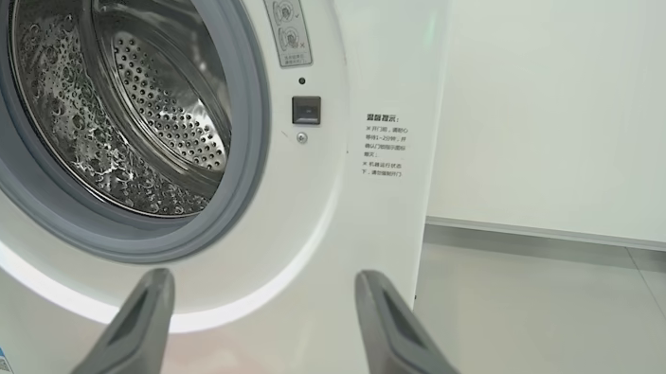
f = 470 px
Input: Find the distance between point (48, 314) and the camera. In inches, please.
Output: 17.7
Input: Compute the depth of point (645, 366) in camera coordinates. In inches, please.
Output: 29.1
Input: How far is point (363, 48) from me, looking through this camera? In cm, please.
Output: 30.2
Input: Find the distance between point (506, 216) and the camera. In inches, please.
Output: 38.5
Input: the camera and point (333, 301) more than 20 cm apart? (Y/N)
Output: Y
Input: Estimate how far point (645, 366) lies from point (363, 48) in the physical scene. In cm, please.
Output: 71.0
